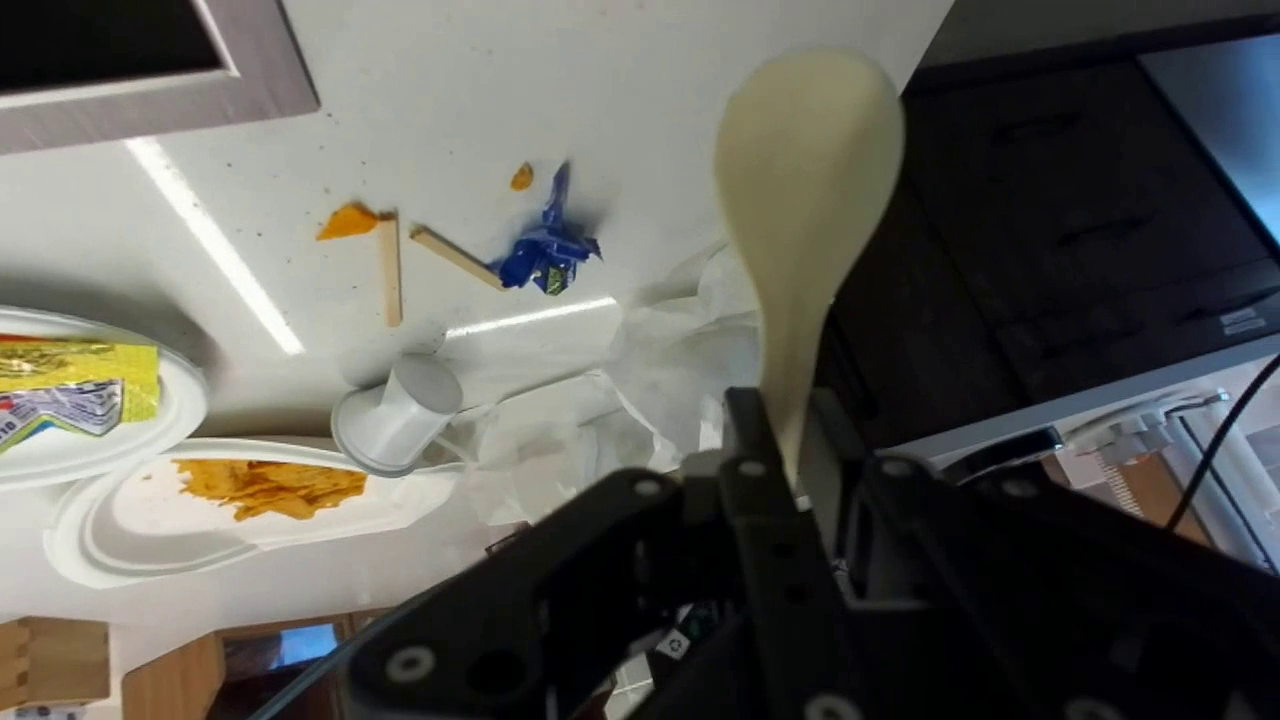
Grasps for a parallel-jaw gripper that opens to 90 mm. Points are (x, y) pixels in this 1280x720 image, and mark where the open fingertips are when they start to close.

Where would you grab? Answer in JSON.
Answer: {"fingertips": [[456, 275], [632, 216]]}

